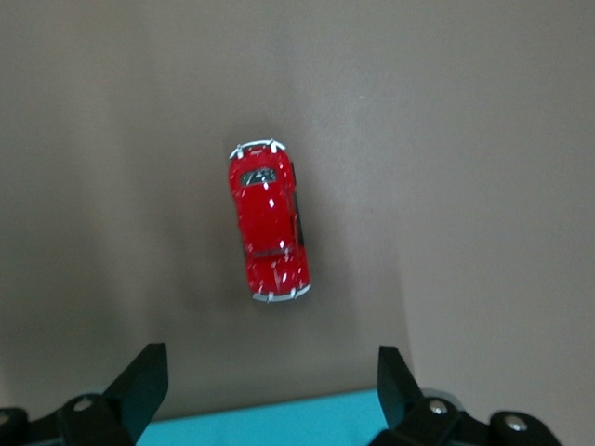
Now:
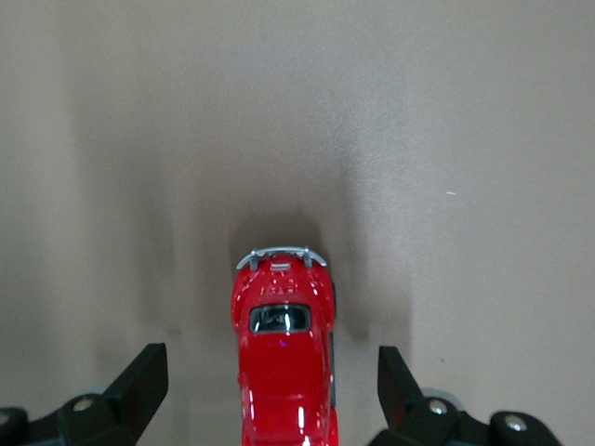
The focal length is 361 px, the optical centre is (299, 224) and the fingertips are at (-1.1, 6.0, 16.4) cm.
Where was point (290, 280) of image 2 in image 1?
[263, 157]
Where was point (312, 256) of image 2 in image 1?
[276, 144]
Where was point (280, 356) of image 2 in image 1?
[263, 198]
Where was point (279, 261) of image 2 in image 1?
[255, 149]
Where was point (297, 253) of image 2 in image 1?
[266, 143]
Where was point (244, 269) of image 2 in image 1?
[234, 157]
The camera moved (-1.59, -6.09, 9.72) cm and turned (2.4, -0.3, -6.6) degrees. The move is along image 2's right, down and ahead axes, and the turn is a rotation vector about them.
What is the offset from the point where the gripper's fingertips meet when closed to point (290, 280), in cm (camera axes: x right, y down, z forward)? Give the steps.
In image 1: (263, 157)
Lens distortion: small
With the camera's turn undone = (263, 157) rotated by (-2.4, 0.3, 6.6) degrees = (272, 169)
Shift in y = 169 - 280 = -111 px
Pixels from centre = 169 - 224 = -55 px
Depth = (focal length × move down - pixels from centre × move ahead) / shift = (361 × (-6.09) - (-55) × 9.72) / (-111) = (-2198.49 - (-534.6)) / (-111) = -1663.89 / (-111) = 15.0 cm
Right of the camera = (x - centre x) × depth / focal length = (290 - 299) × 15.0 / 361 = -0.4 cm
Down from the camera = (y - centre y) × depth / focal length = (280 - 224) × 15.0 / 361 = 2.3 cm
From the fingertips = (right, down, depth) - fingertips = (-0.4, 2.3, 15.0) - (-1.1, 6.0, 16.4) = (0.7, -3.7, -1.4) cm
Between the fingers? no
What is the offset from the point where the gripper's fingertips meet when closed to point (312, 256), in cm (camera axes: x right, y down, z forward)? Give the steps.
In image 1: (276, 144)
Lens distortion: small
With the camera's turn undone = (276, 144) rotated by (-2.4, 0.3, 6.6) degrees = (286, 158)
Shift in y = 158 - 256 = -98 px
Pixels from centre = 158 - 224 = -66 px
Depth = (focal length × move down - pixels from centre × move ahead) / shift = (361 × (-6.09) - (-66) × 9.72) / (-98) = (-2198.49 - (-641.52)) / (-98) = -1556.97 / (-98) = 15.9 cm
Right of the camera = (x - centre x) × depth / focal length = (312 - 299) × 15.9 / 361 = 0.6 cm
Down from the camera = (y - centre y) × depth / focal length = (256 - 224) × 15.9 / 361 = 1.4 cm
From the fingertips = (right, down, depth) - fingertips = (0.6, 1.4, 15.9) - (-1.1, 6.0, 16.4) = (1.7, -4.6, -0.5) cm
Between the fingers? no
